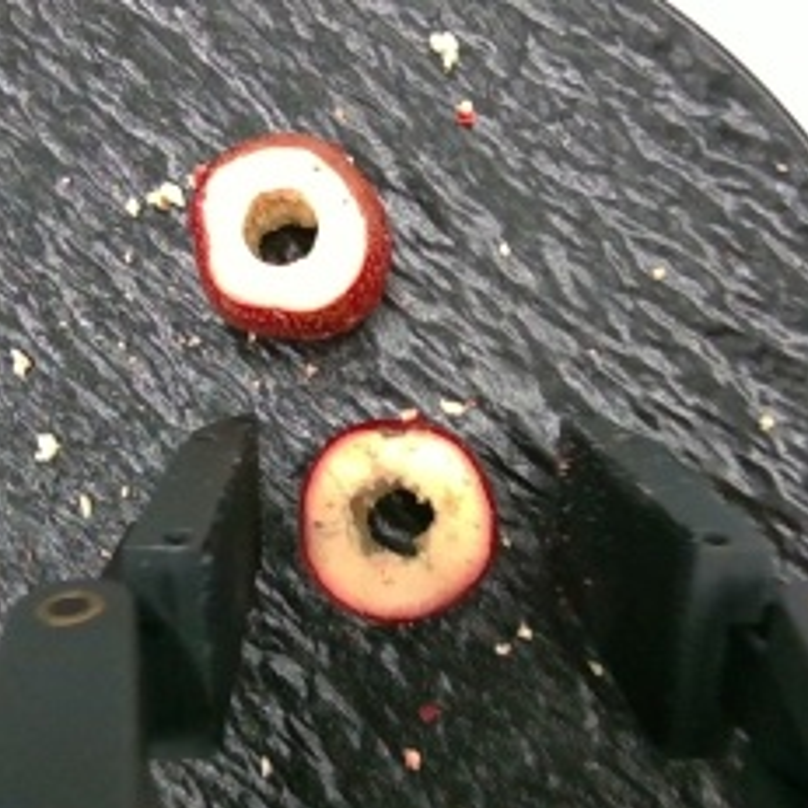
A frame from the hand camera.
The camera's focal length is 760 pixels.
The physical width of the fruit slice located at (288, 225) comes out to 27 millimetres.
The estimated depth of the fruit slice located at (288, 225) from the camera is 115 millimetres.
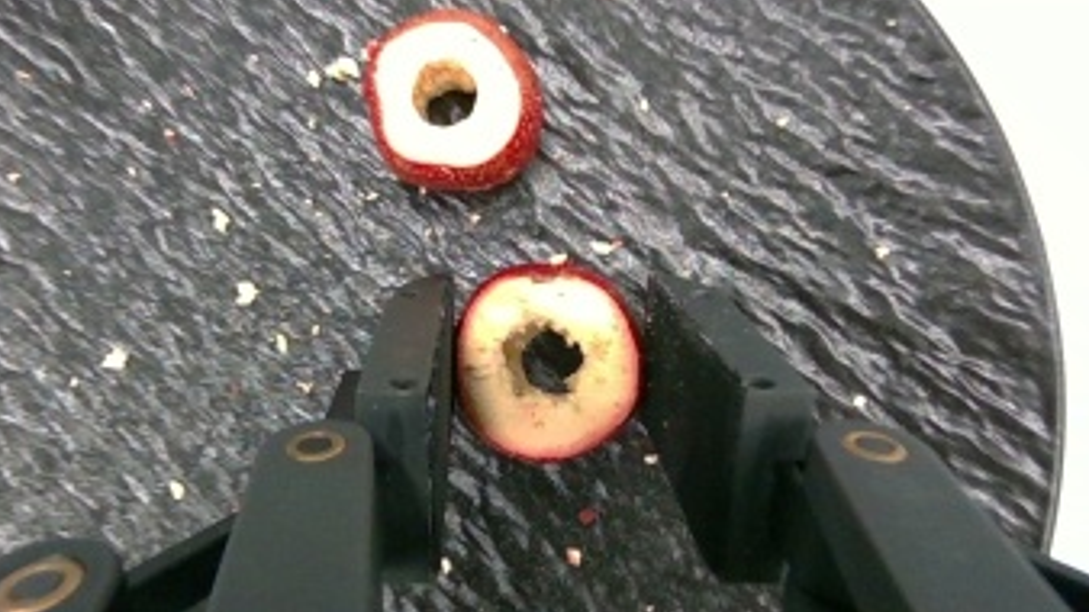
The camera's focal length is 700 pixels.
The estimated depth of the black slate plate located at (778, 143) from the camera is 119 millimetres.
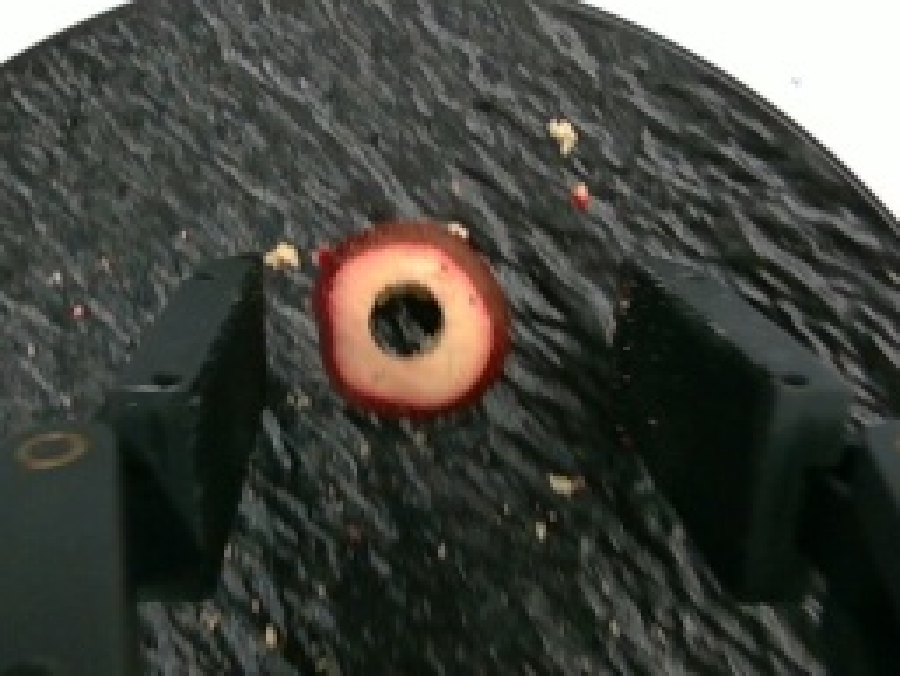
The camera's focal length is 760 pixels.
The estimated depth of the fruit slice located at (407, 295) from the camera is 112 millimetres.
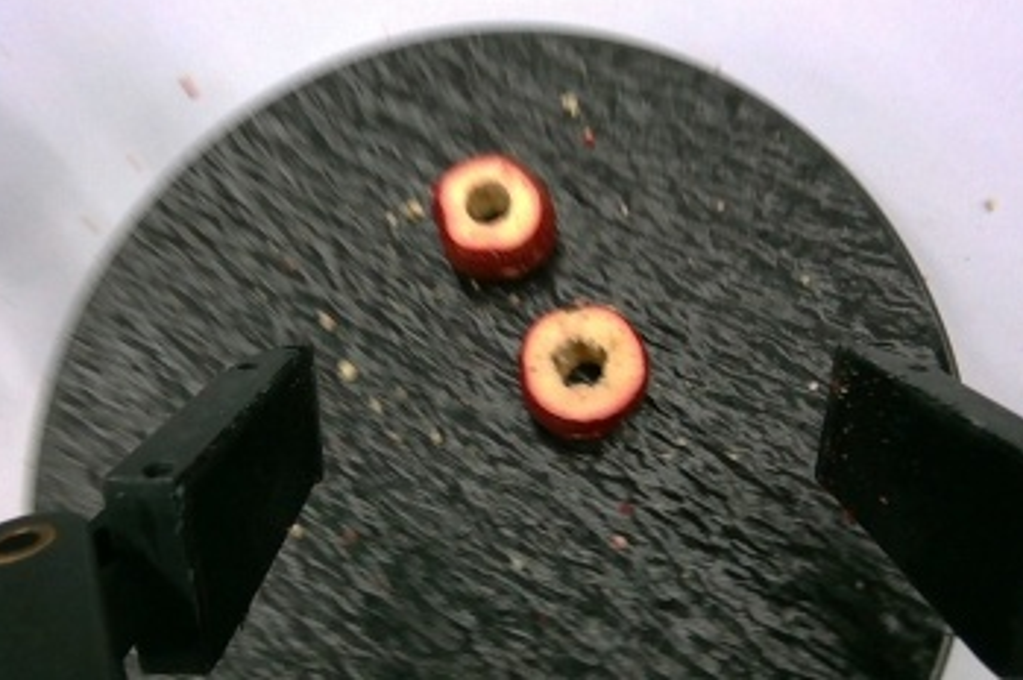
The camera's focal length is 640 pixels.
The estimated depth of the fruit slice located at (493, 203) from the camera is 156 millimetres.
